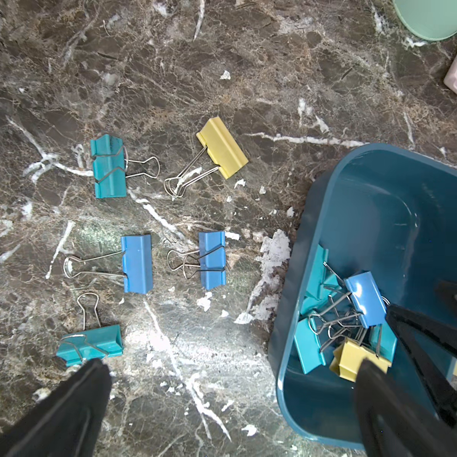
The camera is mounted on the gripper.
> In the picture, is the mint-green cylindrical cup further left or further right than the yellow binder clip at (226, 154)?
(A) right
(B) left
(A)
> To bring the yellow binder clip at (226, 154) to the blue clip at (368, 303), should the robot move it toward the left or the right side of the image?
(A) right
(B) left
(A)
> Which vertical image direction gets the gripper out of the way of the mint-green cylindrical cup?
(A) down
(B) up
(A)
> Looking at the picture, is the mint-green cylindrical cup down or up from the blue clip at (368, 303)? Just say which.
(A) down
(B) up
(B)
